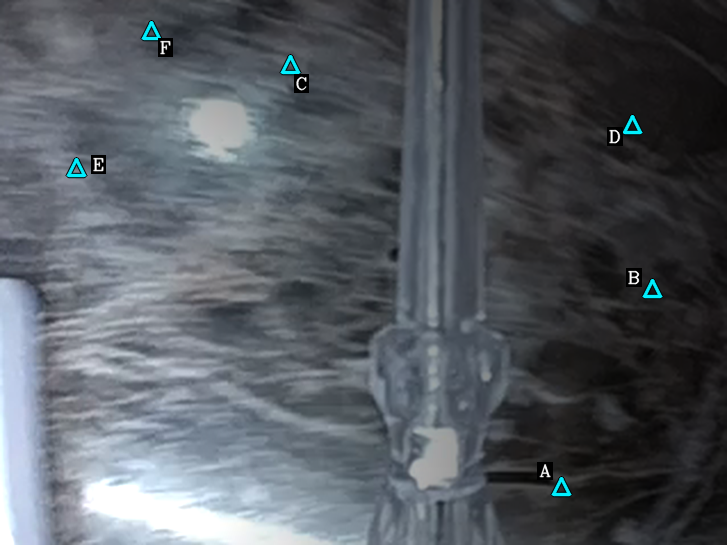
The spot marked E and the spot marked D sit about 11.0cm from each other.
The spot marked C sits 14.1cm from the camera.
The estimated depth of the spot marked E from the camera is 15.7cm.
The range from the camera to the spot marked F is 15.0cm.
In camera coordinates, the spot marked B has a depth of 12.5cm.
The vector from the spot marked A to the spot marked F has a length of 11.8cm.
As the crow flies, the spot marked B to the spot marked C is 7.6cm.
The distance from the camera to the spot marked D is 12.4cm.
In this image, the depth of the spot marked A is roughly 13.1cm.
